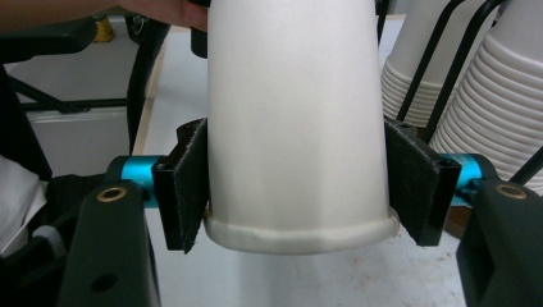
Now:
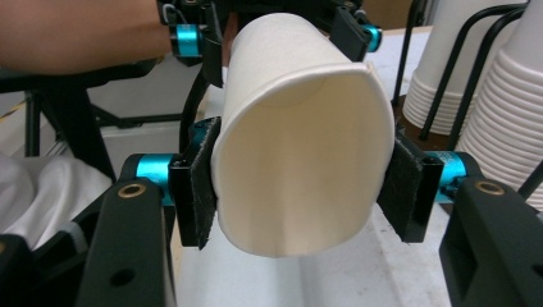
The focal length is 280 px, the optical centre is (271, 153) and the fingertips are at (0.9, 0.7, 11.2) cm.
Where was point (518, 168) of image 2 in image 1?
[500, 166]
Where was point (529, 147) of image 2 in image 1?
[515, 144]
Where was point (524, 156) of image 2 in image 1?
[508, 154]
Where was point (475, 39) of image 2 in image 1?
[460, 22]
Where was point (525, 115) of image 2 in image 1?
[513, 108]
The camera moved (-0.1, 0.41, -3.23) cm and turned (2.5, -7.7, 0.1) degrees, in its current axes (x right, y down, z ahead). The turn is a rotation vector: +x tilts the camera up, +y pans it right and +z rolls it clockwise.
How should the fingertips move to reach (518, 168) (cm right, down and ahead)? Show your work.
In image 1: (500, 166)
Lens distortion: small
Corrected for the turn = (500, 166) rotated by (-2.5, 7.7, -0.1) degrees = (572, 180)
Disparity in x = 572 - 518 = 54 px
Pixels from centre = 572 - 271 = 301 px
Depth = (focal length * move right - pixels from centre * move ahead) / disparity = (280 * (-0.1) - 301 * (-3.23)) / 54 = (-28 - (-972.23)) / 54 = 944.23 / 54 = 17.5 cm
Right of the camera ≈ 15.6 cm
Down from the camera ≈ 1.0 cm
From the fingertips = (right, down, depth) - fingertips = (15.6, 1.0, 17.5) - (0.9, 0.7, 11.2) = (14.7, 0.3, 6.3) cm
Is that point where the fingertips would close? no
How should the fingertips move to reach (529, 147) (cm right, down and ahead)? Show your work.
In image 1: (515, 144)
Lens distortion: small
Corrected for the turn = (515, 144) rotated by (-2.5, 7.7, -0.1) degrees = (590, 155)
Disparity in x = 590 - 529 = 61 px
Pixels from centre = 590 - 271 = 319 px
Depth = (focal length * move right - pixels from centre * move ahead) / disparity = (280 * (-0.1) - 319 * (-3.23)) / 61 = (-28 - (-1030.37)) / 61 = 1002.37 / 61 = 16.4 cm
Right of the camera ≈ 15.3 cm
Down from the camera ≈ -0.3 cm
From the fingertips = (right, down, depth) - fingertips = (15.3, -0.3, 16.4) - (0.9, 0.7, 11.2) = (14.4, -1.0, 5.2) cm
Is that point where the fingertips would close? no
